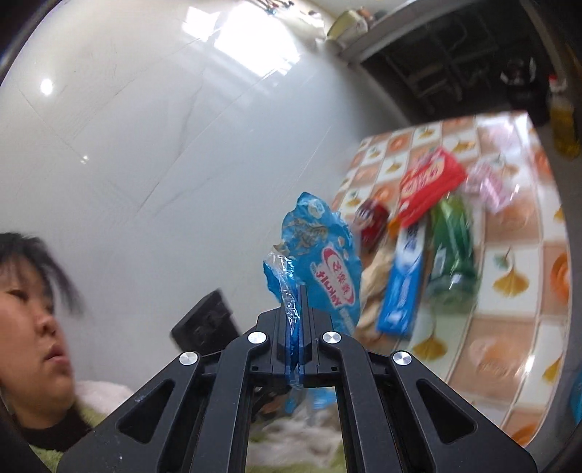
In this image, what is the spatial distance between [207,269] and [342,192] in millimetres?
462

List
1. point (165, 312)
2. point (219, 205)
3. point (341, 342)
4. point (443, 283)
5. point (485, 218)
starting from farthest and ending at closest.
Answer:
point (219, 205), point (165, 312), point (485, 218), point (443, 283), point (341, 342)

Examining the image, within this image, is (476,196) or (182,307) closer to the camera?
(476,196)

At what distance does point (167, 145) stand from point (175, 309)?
15.29 inches

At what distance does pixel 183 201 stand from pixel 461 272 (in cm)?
53.2

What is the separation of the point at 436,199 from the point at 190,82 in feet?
2.226

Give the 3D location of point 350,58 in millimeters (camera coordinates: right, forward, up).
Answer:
(275, 835, 931)

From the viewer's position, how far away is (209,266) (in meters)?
0.486

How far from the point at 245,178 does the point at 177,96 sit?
32.1 cm

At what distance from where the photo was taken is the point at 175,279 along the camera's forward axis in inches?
17.37

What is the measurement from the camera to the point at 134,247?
1.299ft

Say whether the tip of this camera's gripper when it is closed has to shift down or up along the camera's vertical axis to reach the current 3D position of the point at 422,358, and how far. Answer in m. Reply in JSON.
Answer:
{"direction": "down", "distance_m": 0.123}

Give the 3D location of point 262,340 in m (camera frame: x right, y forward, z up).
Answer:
(-0.013, 0.080, -0.038)

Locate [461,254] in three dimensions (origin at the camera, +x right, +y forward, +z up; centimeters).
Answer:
(19.6, 21.4, -1.6)

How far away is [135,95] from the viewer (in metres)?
0.388

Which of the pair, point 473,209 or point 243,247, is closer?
point 473,209

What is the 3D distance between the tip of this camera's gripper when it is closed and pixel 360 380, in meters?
0.072

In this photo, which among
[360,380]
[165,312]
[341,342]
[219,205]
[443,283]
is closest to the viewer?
[360,380]

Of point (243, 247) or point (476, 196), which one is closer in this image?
point (476, 196)

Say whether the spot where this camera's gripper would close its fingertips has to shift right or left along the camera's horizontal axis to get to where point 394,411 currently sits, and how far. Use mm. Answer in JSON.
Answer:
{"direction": "right", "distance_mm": 34}

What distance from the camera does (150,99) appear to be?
41.5cm

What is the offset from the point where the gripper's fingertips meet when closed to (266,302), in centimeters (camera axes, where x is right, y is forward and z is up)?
(-7.8, 42.4, -11.9)

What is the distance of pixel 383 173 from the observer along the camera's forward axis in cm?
57.1

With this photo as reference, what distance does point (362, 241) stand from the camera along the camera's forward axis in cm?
40.1

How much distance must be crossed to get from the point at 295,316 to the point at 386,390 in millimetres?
56

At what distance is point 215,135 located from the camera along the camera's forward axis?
51.5 centimetres

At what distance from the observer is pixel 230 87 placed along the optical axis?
54.3cm
